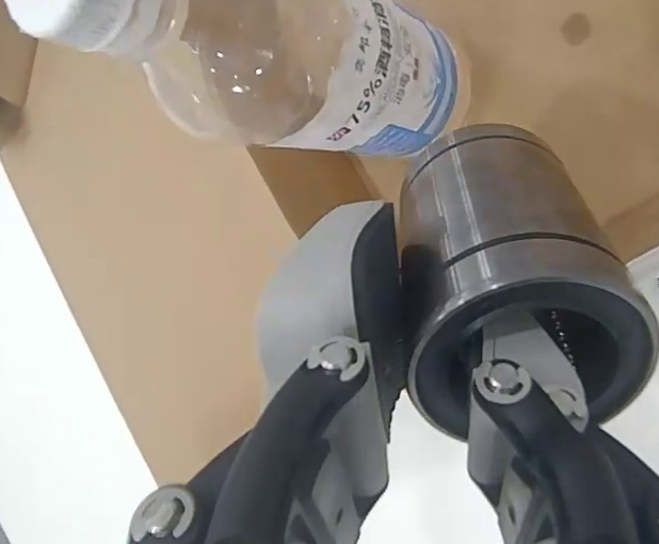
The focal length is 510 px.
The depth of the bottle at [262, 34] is 13.7 centimetres.
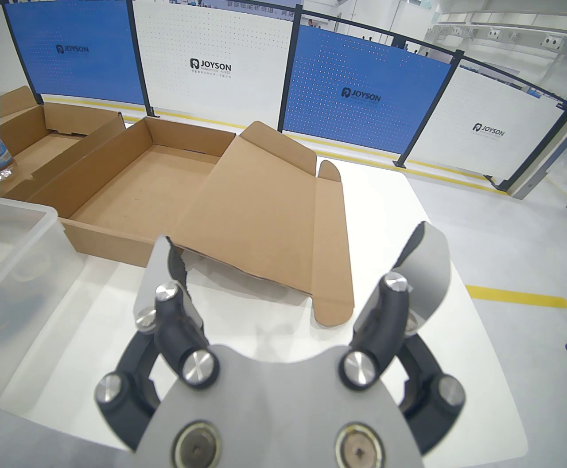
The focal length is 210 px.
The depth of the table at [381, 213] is 45.9 centimetres.
